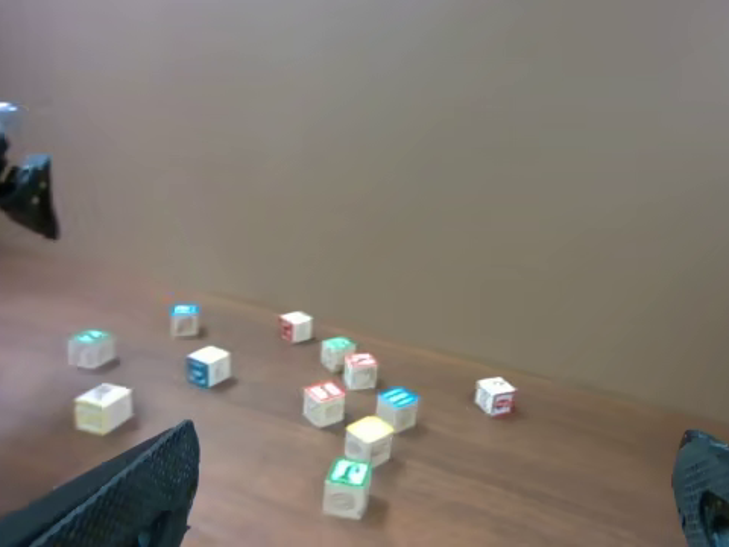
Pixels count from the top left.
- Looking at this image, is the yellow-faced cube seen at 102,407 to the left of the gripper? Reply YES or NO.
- YES
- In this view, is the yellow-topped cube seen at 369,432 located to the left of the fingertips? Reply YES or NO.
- YES
